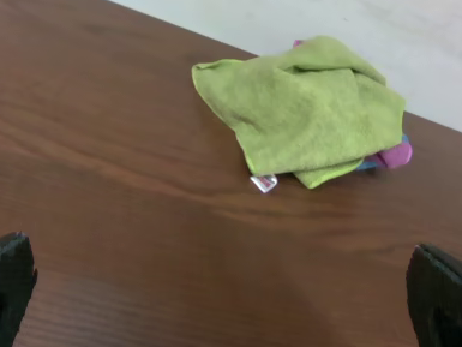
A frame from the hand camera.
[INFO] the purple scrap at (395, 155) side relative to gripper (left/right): Right
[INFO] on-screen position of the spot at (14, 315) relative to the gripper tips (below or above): Below
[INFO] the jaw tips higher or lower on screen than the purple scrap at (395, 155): Lower
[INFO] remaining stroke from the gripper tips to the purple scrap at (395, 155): 35.3 centimetres
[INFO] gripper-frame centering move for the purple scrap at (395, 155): 21.6 centimetres to the right / 15.7 centimetres down
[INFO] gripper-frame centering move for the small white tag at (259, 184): 3.9 centimetres to the right / 13.9 centimetres down
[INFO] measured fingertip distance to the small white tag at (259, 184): 29.5 centimetres
